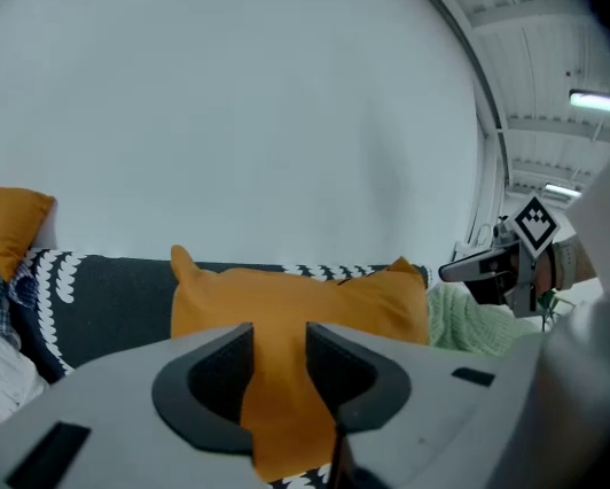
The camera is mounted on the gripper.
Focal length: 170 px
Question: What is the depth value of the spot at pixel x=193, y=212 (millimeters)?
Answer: 294

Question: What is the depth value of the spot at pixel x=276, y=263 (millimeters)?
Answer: 408

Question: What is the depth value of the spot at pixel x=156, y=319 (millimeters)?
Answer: 224

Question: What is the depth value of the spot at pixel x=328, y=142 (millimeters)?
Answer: 402

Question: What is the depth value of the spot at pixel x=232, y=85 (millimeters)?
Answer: 260

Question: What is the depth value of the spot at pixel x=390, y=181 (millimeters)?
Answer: 548

